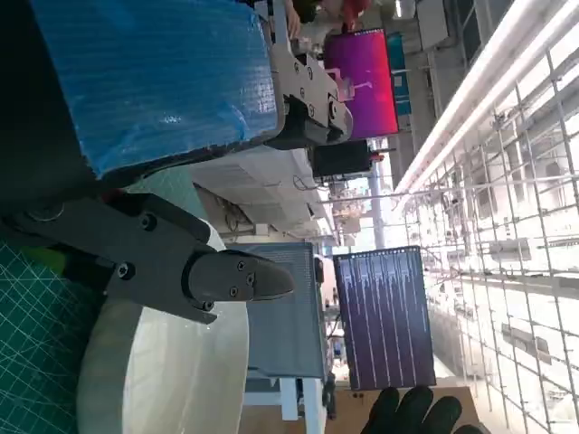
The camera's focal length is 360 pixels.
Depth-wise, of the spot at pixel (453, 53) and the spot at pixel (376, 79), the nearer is the spot at pixel (376, 79).
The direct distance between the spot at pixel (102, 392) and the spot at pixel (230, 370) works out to 0.24 meters.
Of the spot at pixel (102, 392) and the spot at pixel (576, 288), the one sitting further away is the spot at pixel (576, 288).
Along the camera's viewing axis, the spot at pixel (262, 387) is 1.35 meters out.
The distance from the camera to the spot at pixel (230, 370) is 0.43 meters.
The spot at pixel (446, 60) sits 4.56 meters from the camera.
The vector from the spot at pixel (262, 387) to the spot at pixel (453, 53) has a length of 4.81 meters.
